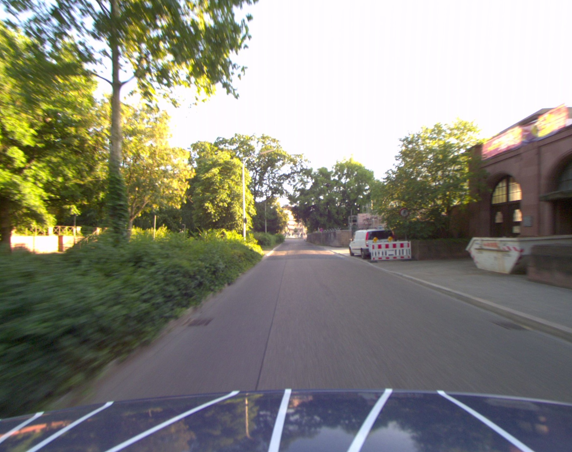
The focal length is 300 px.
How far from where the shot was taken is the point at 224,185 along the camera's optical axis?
33990 mm

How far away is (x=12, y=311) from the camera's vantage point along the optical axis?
319 centimetres

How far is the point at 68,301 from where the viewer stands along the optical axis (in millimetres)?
4009

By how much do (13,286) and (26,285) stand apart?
0.22 meters

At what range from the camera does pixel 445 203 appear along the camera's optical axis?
14.8 metres

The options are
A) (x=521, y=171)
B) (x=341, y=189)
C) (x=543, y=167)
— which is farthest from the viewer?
(x=341, y=189)

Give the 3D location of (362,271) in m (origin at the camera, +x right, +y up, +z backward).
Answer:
(3.69, -2.19, -14.08)

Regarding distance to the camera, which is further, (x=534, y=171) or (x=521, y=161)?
(x=521, y=161)

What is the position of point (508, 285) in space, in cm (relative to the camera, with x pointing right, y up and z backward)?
(676, -182, -887)

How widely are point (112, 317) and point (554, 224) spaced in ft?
47.0

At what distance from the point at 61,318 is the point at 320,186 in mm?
63186

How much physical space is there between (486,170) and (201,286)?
15.5 m

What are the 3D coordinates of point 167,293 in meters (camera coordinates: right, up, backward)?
(-2.27, -1.31, -5.66)

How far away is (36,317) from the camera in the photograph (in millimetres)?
3246

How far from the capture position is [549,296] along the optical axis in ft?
23.8

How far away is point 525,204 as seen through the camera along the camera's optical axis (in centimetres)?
1267

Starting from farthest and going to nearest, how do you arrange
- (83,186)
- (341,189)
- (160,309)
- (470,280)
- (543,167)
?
(341,189), (83,186), (543,167), (470,280), (160,309)

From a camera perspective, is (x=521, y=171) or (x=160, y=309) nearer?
(x=160, y=309)

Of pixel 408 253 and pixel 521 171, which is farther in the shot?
pixel 408 253

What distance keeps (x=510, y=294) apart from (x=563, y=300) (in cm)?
103

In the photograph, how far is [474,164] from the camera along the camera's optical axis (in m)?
14.6

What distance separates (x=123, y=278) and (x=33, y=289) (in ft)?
5.42

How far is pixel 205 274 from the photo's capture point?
8.22 m
